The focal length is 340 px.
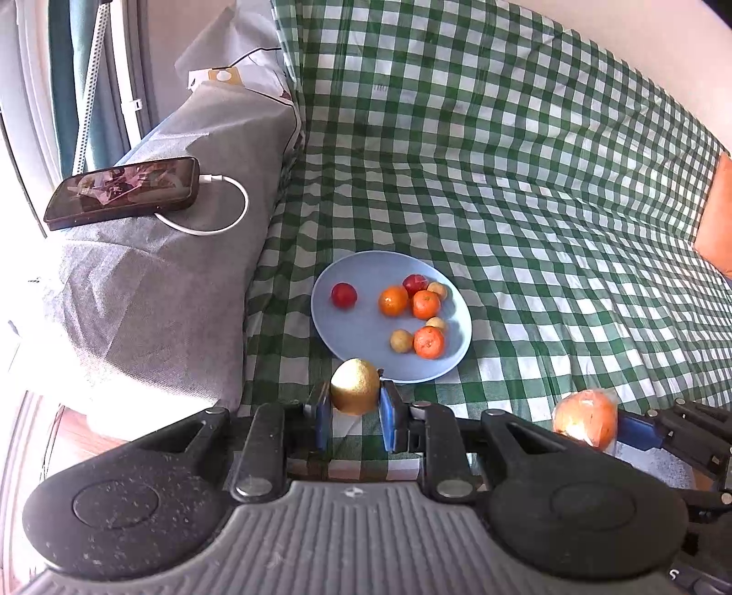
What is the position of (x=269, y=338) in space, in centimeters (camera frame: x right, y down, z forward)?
(-9.2, 3.6, 35.4)

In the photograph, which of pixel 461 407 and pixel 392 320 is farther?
pixel 392 320

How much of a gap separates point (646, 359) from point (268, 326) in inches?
23.78

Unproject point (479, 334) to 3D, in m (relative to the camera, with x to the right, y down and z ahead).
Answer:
(0.155, 0.037, 0.408)

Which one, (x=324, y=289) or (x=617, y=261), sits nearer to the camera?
(x=324, y=289)

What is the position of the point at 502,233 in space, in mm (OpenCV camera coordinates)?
(258, -127, 556)

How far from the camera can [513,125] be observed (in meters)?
0.619

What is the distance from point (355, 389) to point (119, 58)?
0.782 metres

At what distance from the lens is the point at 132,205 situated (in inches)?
9.15

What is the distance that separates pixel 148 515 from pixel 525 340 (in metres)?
0.452

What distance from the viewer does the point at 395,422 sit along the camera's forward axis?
4.07 inches

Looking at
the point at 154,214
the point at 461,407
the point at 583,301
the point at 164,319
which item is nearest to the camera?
the point at 164,319

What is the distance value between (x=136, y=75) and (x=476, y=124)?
86.2 centimetres

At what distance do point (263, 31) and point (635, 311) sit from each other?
2.986ft

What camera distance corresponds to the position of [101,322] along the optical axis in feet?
0.593

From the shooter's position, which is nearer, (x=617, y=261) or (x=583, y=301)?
(x=583, y=301)

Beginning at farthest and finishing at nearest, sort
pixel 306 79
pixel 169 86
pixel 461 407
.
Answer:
pixel 169 86 → pixel 306 79 → pixel 461 407

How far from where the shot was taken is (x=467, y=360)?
1.257 ft

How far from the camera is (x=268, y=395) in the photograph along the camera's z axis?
1.034 ft

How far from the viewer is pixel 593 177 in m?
0.672

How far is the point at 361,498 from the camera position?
0.057 meters

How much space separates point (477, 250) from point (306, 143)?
39.0cm

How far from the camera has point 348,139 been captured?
2.091 feet
